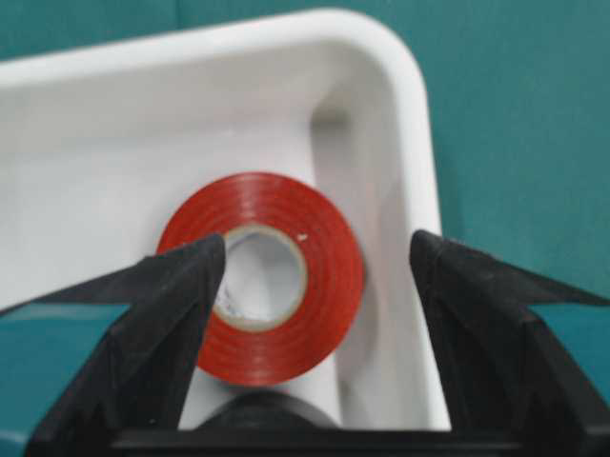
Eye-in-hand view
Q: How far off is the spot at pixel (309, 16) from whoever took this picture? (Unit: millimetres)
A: The camera is 190 mm from the spot at pixel (309, 16).
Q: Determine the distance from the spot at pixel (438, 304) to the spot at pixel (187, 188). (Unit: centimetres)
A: The distance is about 12.5 cm.
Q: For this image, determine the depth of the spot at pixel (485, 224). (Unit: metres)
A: The camera is 0.221 m from the spot at pixel (485, 224).
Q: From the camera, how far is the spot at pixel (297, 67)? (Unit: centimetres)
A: The camera is 20.2 cm from the spot at pixel (297, 67).
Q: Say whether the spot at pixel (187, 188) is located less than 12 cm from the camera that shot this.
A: No.
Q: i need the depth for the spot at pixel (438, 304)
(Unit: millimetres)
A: Looks like 142 mm.
